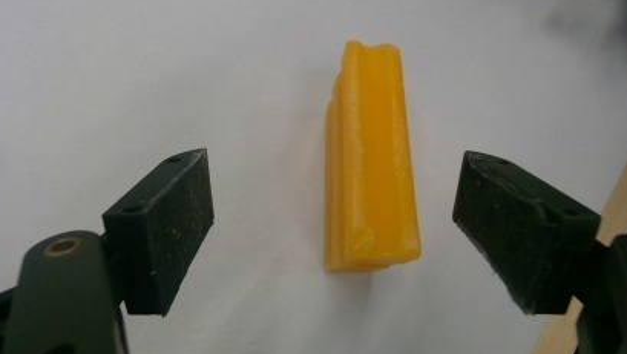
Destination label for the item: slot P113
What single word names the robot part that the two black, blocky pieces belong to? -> Gripper
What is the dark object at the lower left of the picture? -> It is one of the gripper's black fingers.
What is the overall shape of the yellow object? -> It is a long bar with grooves running along its length.
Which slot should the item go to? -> The item should go to slot P113.
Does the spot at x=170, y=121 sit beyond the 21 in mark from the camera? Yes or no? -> no
